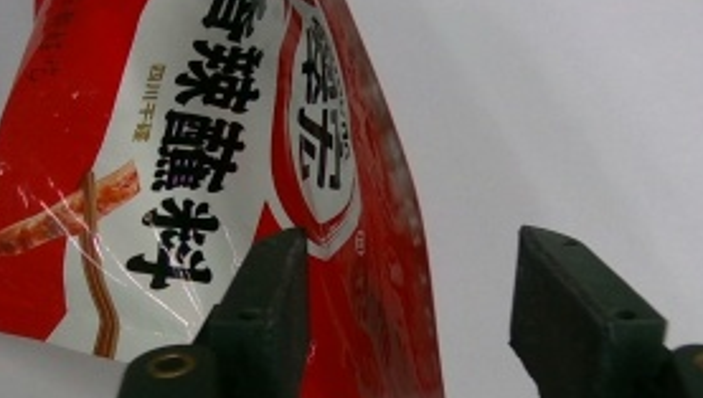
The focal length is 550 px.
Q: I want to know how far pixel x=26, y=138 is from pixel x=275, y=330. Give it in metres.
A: 0.160 m
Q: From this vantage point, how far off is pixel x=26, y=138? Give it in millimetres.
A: 191 mm
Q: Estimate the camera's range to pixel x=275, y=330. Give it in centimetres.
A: 7.2 cm
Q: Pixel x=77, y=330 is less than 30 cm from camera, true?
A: yes
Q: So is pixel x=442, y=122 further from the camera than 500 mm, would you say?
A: no
